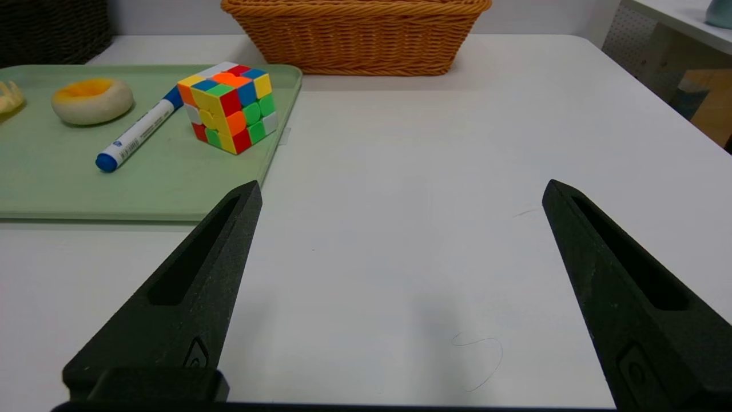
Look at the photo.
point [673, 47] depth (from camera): 73.9 cm
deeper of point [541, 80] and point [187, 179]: Point [541, 80]
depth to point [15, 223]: 26.6 cm
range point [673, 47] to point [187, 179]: 92.7 cm
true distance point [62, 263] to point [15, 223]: 6.7 cm
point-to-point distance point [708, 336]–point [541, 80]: 43.9 cm
